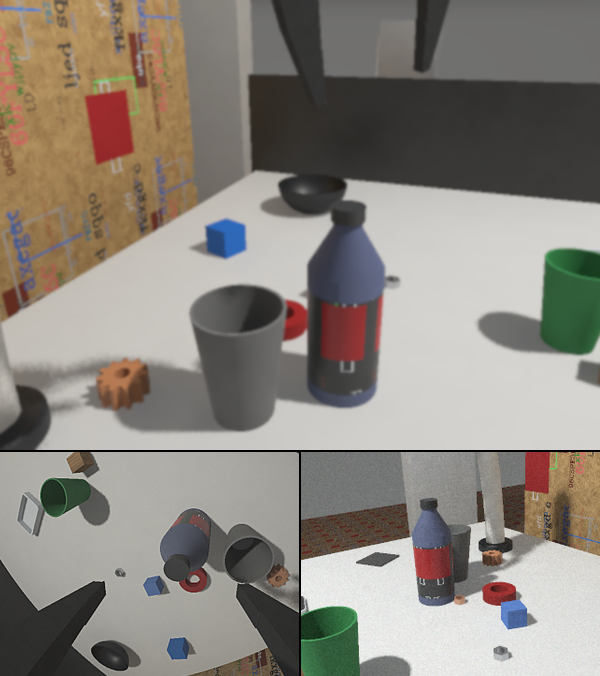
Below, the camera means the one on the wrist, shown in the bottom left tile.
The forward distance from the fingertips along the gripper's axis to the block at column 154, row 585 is 29.4cm.
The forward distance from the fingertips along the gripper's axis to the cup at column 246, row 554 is 24.6cm.
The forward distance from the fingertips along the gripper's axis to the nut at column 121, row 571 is 33.1cm.
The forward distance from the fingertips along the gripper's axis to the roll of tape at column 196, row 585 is 29.4cm.
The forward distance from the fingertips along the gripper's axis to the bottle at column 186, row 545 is 13.4cm.
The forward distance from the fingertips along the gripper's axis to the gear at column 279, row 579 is 24.9cm.
